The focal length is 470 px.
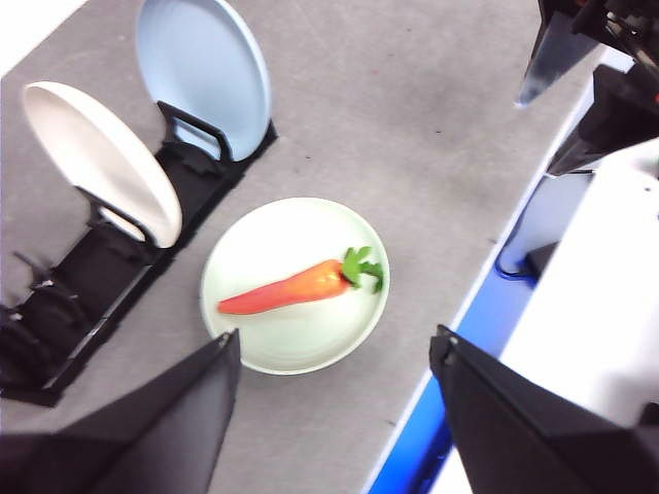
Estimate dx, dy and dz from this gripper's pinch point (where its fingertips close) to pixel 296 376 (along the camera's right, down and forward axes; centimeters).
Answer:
(-4.2, 10.4, 34.2)

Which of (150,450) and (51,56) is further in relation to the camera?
(51,56)

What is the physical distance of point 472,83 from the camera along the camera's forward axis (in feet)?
1.99

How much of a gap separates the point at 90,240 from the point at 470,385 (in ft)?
1.87

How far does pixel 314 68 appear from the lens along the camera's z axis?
654mm

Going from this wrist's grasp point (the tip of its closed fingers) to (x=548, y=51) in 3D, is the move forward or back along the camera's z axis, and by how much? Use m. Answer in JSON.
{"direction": "forward", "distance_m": 0.170}

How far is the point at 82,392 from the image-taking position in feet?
1.62

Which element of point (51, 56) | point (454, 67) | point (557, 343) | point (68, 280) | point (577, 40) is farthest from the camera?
point (51, 56)

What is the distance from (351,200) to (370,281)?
0.11m

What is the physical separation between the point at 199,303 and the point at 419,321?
0.24m

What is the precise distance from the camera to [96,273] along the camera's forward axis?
549 mm

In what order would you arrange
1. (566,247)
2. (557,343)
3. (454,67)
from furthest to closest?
(454,67)
(566,247)
(557,343)

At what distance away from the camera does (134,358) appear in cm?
50.3

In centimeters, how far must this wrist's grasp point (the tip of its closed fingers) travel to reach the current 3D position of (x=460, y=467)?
34.5

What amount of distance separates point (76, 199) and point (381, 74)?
435 mm

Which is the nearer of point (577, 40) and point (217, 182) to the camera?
point (577, 40)

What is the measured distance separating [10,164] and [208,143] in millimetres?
309

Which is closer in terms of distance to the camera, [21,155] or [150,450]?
[150,450]

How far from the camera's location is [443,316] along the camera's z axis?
479 millimetres

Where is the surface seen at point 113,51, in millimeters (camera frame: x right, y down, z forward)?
(-343, -301, 723)

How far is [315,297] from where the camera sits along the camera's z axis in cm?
48.0

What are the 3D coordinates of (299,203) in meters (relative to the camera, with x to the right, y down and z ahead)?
(-0.043, -0.051, 0.532)

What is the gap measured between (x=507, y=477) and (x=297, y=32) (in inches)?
27.78

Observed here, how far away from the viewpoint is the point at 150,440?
81 mm

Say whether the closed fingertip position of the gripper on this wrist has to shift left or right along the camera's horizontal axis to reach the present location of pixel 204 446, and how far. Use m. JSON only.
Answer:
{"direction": "left", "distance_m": 0.029}

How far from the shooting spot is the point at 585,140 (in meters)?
0.30

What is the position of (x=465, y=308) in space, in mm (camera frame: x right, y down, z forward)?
(134, 63, 488)
